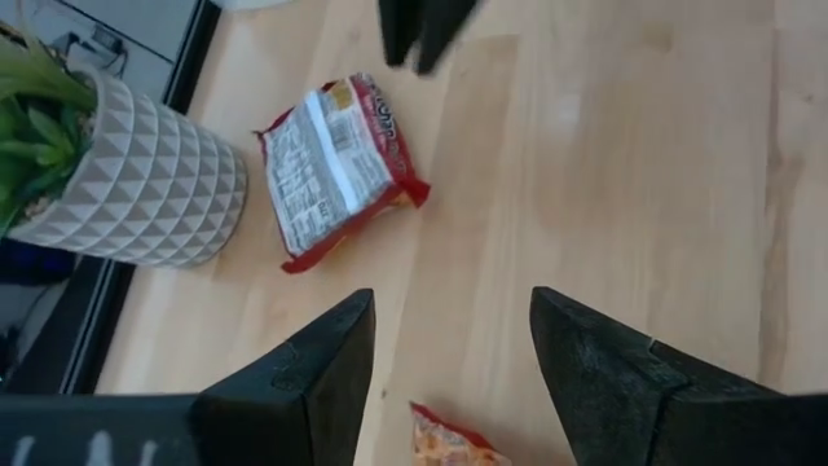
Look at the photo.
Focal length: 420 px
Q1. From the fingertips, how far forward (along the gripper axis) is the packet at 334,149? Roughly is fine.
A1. 19 cm

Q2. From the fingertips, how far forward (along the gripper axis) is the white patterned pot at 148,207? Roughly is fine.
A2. 18 cm

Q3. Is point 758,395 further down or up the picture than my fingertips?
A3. down

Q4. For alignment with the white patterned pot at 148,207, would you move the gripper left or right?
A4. left

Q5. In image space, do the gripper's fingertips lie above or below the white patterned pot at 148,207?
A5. below

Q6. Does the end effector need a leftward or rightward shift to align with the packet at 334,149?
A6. left

